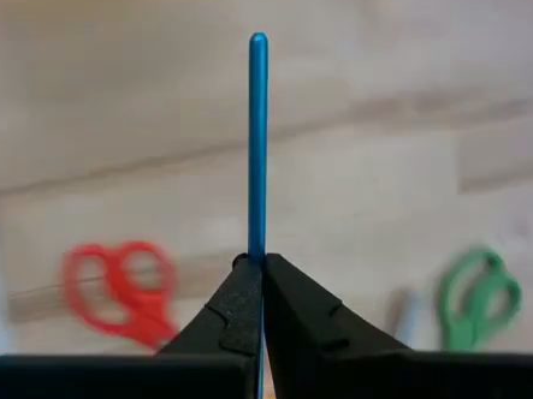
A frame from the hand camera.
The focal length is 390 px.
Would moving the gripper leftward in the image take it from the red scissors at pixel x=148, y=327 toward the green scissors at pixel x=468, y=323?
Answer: No.
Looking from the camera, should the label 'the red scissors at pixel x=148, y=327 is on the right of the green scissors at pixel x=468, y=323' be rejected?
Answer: Yes.
